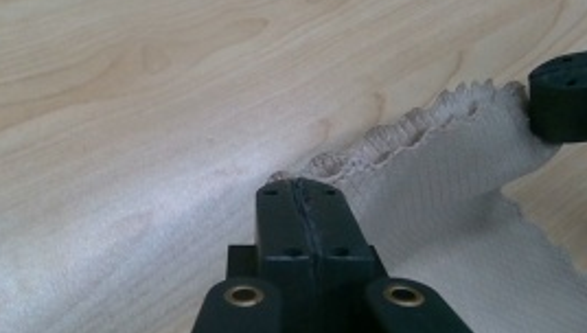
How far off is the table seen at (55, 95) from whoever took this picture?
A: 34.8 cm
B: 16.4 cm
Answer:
B
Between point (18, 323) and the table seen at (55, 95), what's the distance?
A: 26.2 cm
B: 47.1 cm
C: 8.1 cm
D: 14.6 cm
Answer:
C
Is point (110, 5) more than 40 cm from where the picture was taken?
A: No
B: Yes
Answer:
A
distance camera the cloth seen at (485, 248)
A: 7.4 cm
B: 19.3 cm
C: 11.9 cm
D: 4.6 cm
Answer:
B
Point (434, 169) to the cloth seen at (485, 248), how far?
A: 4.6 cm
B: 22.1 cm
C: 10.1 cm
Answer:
A
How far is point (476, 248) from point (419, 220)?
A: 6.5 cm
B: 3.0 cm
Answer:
B
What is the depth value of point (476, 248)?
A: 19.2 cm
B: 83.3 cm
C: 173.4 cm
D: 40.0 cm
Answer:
A
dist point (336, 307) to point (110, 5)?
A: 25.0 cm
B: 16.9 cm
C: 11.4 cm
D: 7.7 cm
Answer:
B
